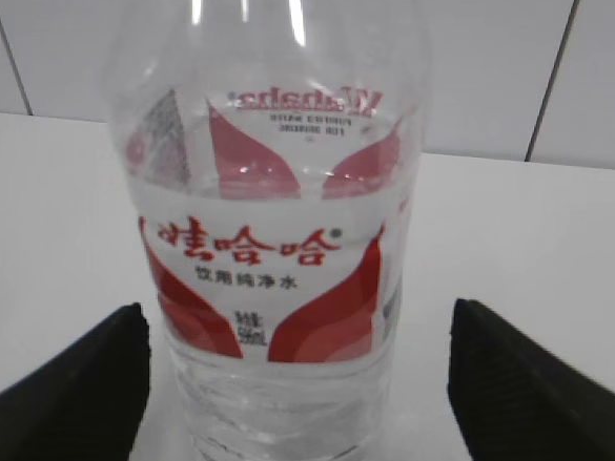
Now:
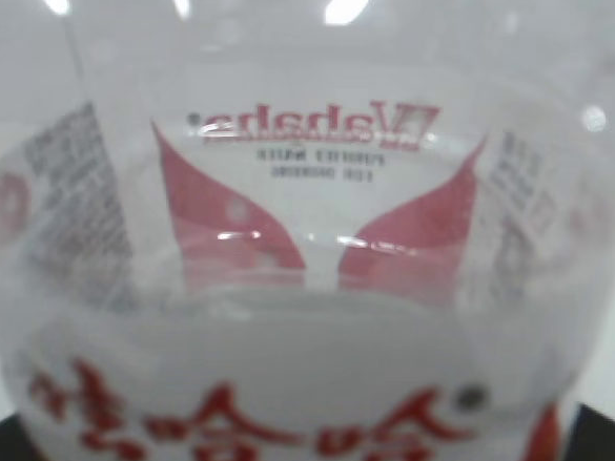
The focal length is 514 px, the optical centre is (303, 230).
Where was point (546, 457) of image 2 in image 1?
on the gripper
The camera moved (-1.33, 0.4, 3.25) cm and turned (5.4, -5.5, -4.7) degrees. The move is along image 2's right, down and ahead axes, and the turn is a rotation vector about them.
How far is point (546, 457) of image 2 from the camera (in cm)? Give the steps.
Same point in image 1: it moves with the camera, so can't triangulate
Depth by eye ≈ 6.6 cm
